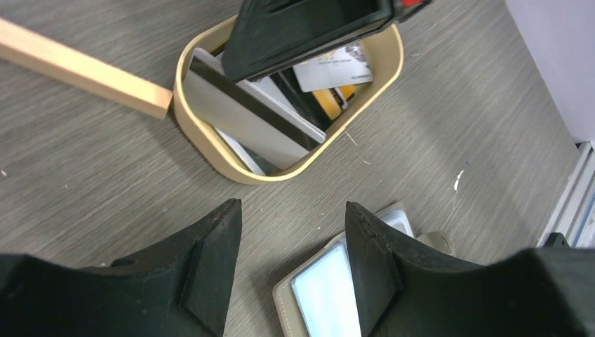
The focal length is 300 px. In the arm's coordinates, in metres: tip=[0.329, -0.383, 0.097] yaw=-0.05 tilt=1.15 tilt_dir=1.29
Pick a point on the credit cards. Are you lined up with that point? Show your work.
Credit cards: pixel (259, 119)
Spot straight below the gripper: (243, 216)
Gap right in the image ≈ -0.005 m (measured in the arm's xy plane; from this camera angle, the point appears right of the landing spot)
Gap up in the image ≈ 0.057 m
Image right, in the arm's axes = (cos(yaw), sin(yaw)) = (cos(-0.05), sin(-0.05)) = (0.999, -0.050)
Image up, in the arm's axes = (-sin(yaw), cos(yaw)) = (0.050, 0.999)
Move = gap right * image right + gap up * image up = -0.005 * (0.999, -0.050) + 0.057 * (0.050, 0.999) = (-0.002, 0.057) m
Target = tip + move = (0.329, -0.383) + (-0.002, 0.057) = (0.327, -0.326) m
Distance to move = sqrt((-0.002)^2 + 0.057^2) = 0.057 m
Lined up (within 0.02 m)? 0.057 >= 0.02, so no
